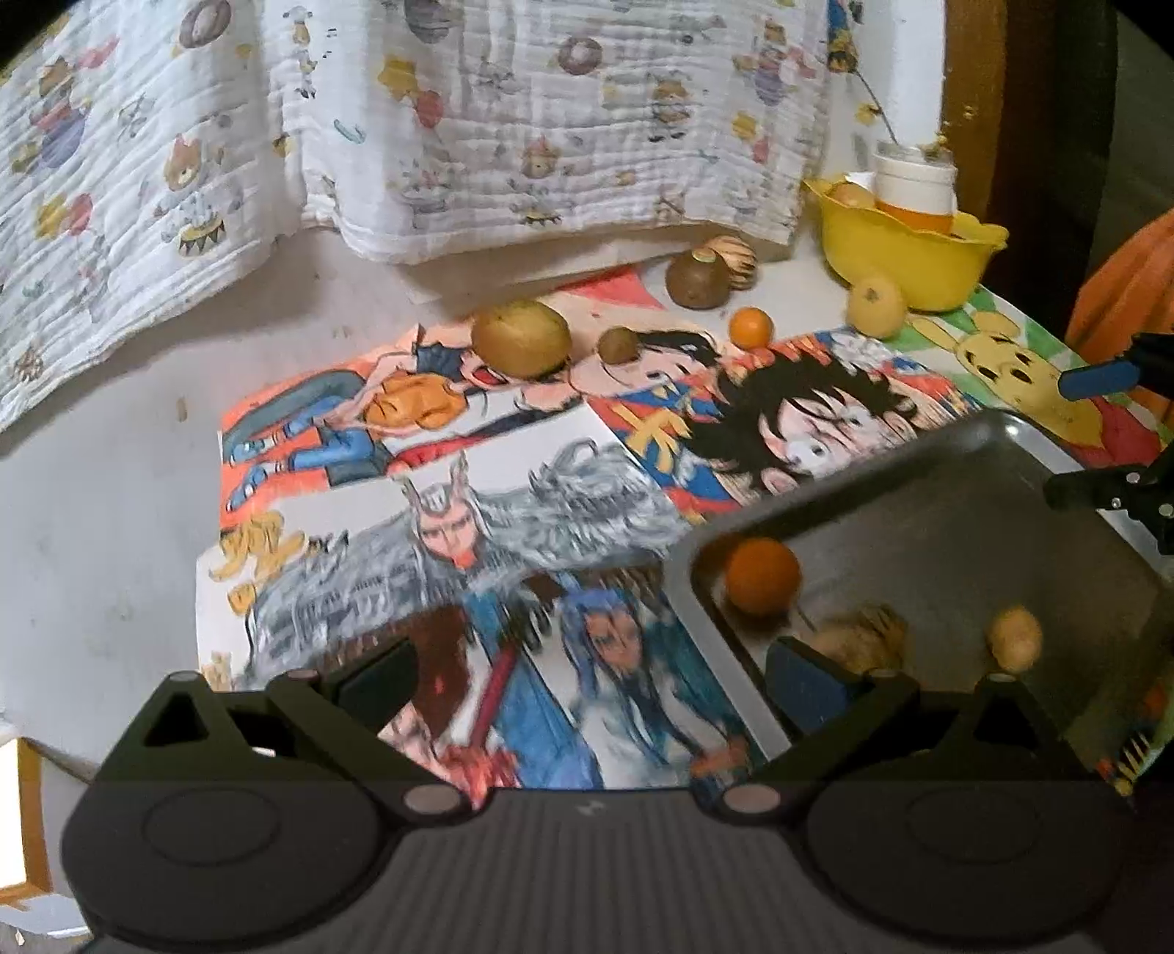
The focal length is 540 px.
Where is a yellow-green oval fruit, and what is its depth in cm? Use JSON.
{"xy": [523, 339], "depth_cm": 34.2}
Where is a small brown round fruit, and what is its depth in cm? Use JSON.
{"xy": [698, 276], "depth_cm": 42.0}
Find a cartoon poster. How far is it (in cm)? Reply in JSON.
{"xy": [784, 415], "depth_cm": 32.7}
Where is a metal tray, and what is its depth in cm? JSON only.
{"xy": [943, 528], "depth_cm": 25.3}
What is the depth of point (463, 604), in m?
0.233
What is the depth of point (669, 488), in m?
0.286
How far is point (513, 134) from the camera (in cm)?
31.1
